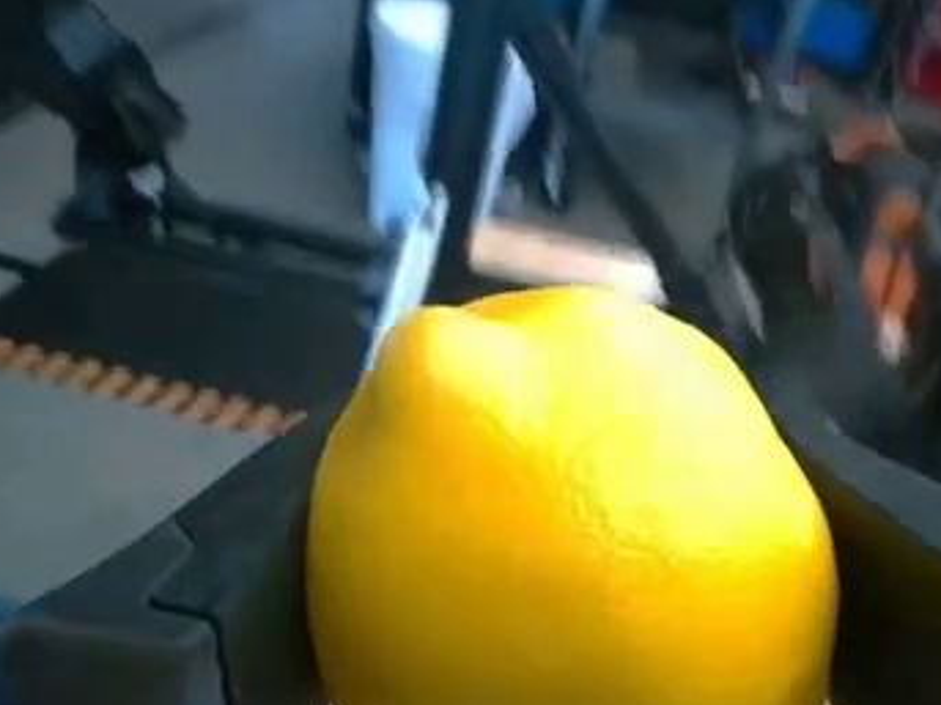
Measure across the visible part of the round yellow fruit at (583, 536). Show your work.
Real span ≈ 4.6 cm
Opposite edges: (308, 536), (829, 536)
Apparent span = 829 − 308 = 521 px
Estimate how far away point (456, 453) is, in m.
0.074
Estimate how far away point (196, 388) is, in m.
1.631
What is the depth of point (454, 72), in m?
0.536
